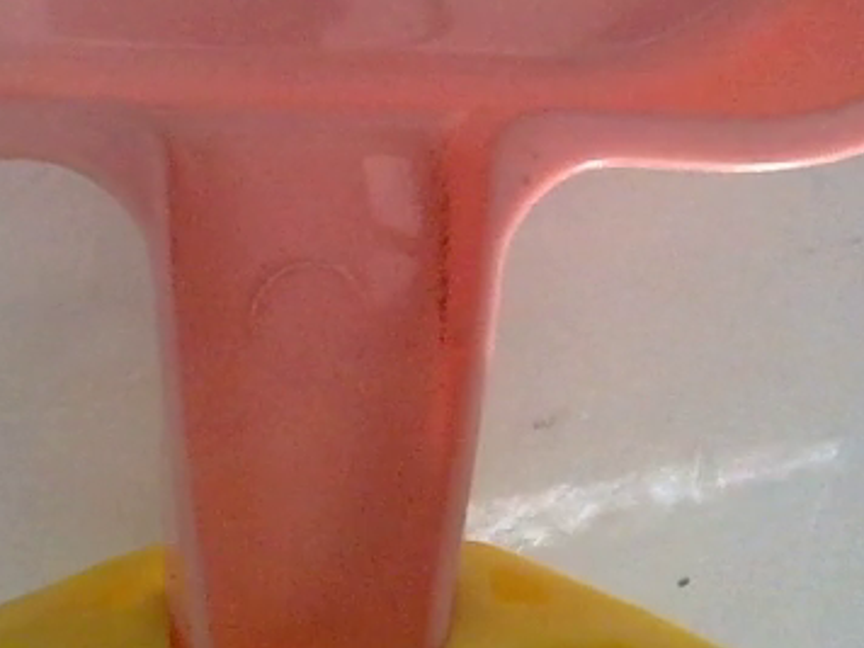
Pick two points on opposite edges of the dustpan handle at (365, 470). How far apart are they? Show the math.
Real size ≈ 2.3 cm
Opposite edges: (173, 470), (469, 470)
Size in pixels = 469 - 173 = 296 px
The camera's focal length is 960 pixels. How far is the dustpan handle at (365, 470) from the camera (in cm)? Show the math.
Distance from the camera = focal length * real size / size in pixels = 960 * 2.3 / 296 = 7.5 cm
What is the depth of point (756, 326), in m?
0.11
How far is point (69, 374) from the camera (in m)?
0.10
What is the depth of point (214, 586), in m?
0.07
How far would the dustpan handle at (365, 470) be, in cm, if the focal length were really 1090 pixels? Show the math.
Distance from the camera = focal length * real size / size in pixels = 1090 * 2.3 / 296 = 8.5 cm
